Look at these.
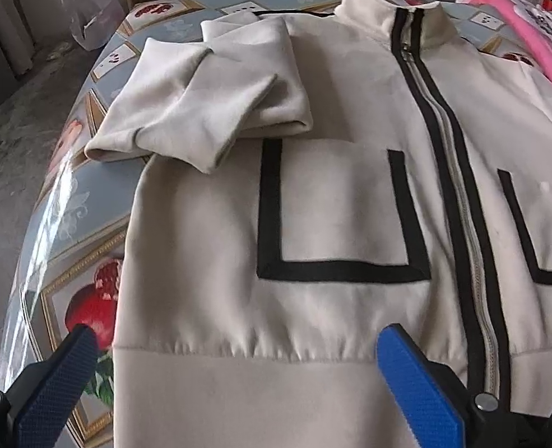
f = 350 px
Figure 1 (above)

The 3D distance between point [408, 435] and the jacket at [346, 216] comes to 0.152 metres.
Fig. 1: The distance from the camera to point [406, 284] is 0.215 metres.
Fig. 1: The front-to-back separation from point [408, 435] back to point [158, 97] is 0.107 metres.
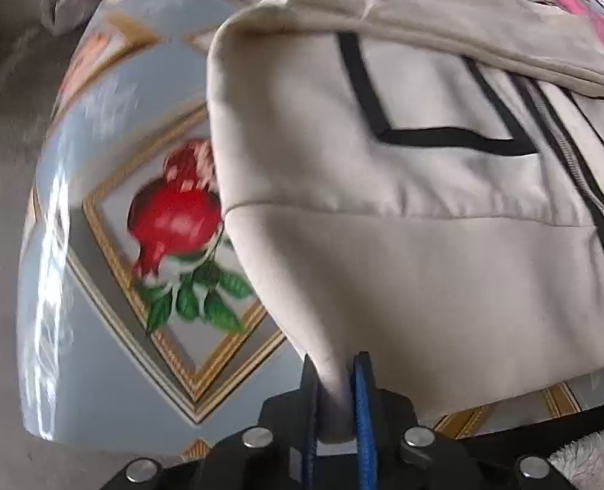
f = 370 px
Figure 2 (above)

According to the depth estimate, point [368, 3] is 0.250 metres from the camera.
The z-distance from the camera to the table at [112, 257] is 0.150 metres.
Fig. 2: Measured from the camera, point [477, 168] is 0.189 metres away.
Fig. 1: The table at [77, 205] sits 0.240 metres from the camera.
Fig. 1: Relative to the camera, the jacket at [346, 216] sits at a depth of 0.241 metres.
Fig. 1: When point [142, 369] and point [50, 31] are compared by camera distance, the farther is point [50, 31].
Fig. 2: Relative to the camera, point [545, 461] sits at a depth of 0.056 metres.
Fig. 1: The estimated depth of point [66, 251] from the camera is 0.219 metres.
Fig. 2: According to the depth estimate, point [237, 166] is 0.155 metres from the camera.
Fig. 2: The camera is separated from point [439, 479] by 0.057 metres.
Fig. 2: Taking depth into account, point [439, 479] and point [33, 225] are 0.218 metres apart.
